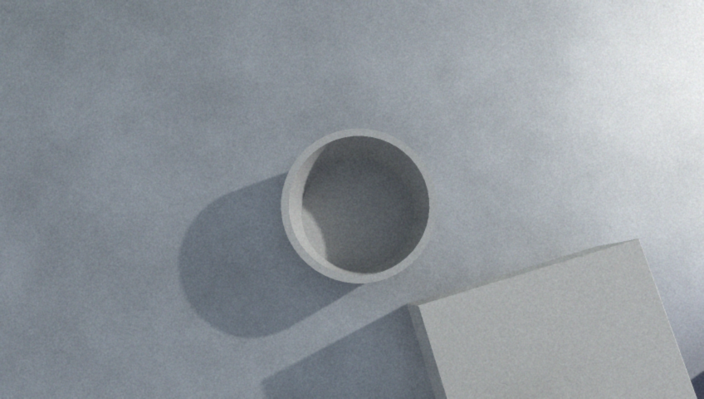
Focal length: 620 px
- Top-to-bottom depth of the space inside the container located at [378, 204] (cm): 3.3
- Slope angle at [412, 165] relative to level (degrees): 84
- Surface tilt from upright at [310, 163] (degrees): 6
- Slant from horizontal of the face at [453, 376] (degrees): 0
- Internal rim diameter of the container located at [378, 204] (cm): 6.7
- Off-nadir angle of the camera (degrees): 8
